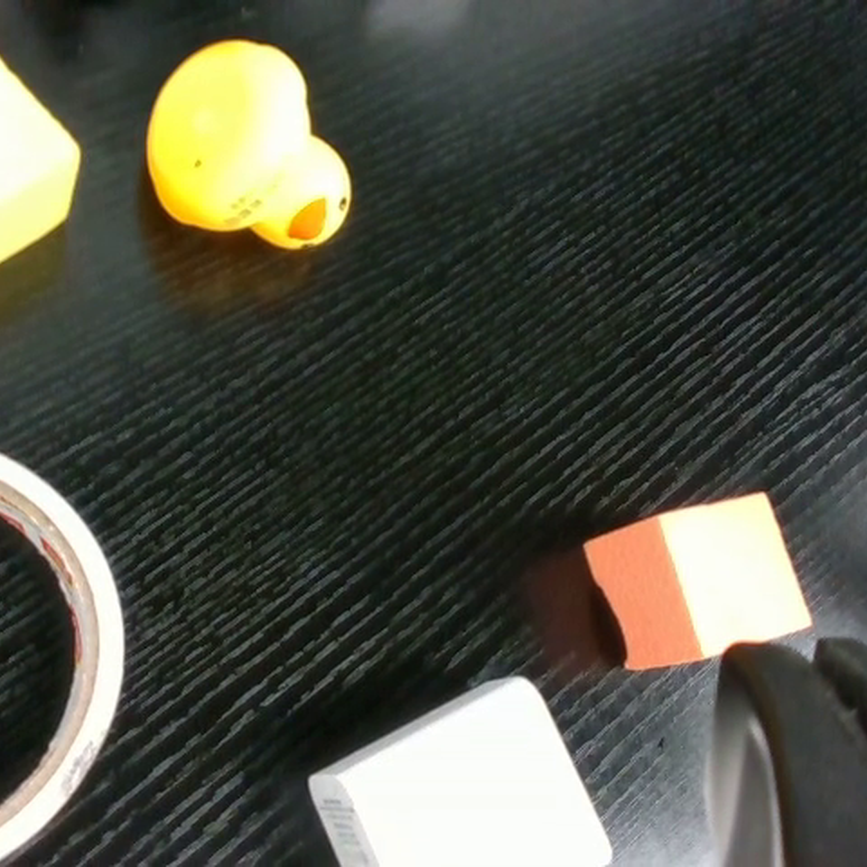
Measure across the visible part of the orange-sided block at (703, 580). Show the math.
True size ≈ 4.7 cm
Edge pixels: (614, 610), (786, 553)
Apparent size = sqrt((786 - 614)^2 + (610 - 553)^2) = 181 px
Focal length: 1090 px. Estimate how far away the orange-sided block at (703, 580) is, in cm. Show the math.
Depth = focal length * true size / apparent size = 1090 * 4.7 / 181 = 28.3 cm
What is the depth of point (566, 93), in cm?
35.3
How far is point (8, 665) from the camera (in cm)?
24.2
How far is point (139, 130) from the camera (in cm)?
29.7
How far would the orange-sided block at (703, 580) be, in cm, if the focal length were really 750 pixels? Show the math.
Depth = focal length * true size / apparent size = 750 * 4.7 / 181 = 19.5 cm
